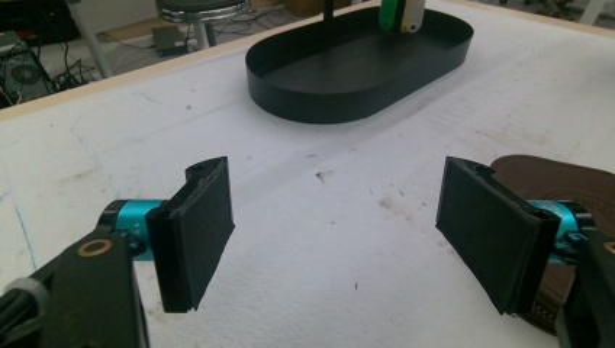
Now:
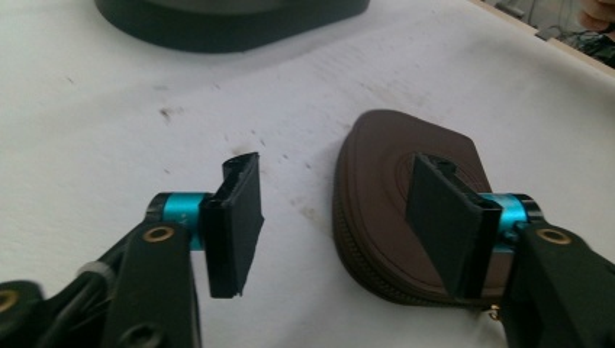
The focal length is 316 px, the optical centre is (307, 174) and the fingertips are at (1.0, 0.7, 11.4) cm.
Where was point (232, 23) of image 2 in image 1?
[358, 97]
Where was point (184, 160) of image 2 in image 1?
[343, 212]
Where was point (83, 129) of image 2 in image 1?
[266, 194]
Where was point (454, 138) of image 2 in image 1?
[587, 173]
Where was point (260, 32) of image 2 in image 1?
[379, 100]
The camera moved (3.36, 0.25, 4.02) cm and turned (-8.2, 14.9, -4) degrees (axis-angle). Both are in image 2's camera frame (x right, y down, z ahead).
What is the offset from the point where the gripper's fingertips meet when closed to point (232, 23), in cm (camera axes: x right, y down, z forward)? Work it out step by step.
In image 1: (358, 97)
Lens distortion: small
Corrected for the turn = (358, 97) rotated by (8.2, -14.9, 4) degrees = (283, 49)
Parallax in x = 283 − 232 = 51 px
Pixels from centre = 283 − 307 = -24 px
Depth = (focal length × move right − pixels from centre × move ahead) / parallax = (316 × 3.36 − (-24) × 4.02) / 51 = (1061.76 − (-96.48)) / 51 = 1158.24 / 51 = 22.7 cm
Right of the camera = (x − centre x) × depth / focal length = (232 − 307) × 22.7 / 316 = -5.4 cm
Down from the camera = (y − centre y) × depth / focal length = (23 − 174) × 22.7 / 316 = -10.8 cm
Offset = (right, down, depth) − fingertips = (-5.4, -10.8, 22.7) − (1.0, 0.7, 11.4) = (-6.4, -11.5, 11.3) cm
Between the fingers? no
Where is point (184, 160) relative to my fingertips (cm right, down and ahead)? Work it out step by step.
In image 1: (343, 212)
Lens distortion: small
Corrected for the turn = (343, 212) rotated by (8.2, -14.9, 4) degrees = (259, 166)
Parallax in x = 259 − 184 = 75 px
Pixels from centre = 259 − 307 = -48 px
Depth = (focal length × move right − pixels from centre × move ahead) / parallax = (316 × 3.36 − (-48) × 4.02) / 75 = (1061.76 − (-192.96)) / 75 = 1254.72 / 75 = 16.7 cm
Right of the camera = (x − centre x) × depth / focal length = (184 − 307) × 16.7 / 316 = -6.5 cm
Down from the camera = (y − centre y) × depth / focal length = (160 − 174) × 16.7 / 316 = -0.7 cm
Offset = (right, down, depth) − fingertips = (-6.5, -0.7, 16.7) − (1.0, 0.7, 11.4) = (-7.5, -1.4, 5.3) cm
Between the fingers? no
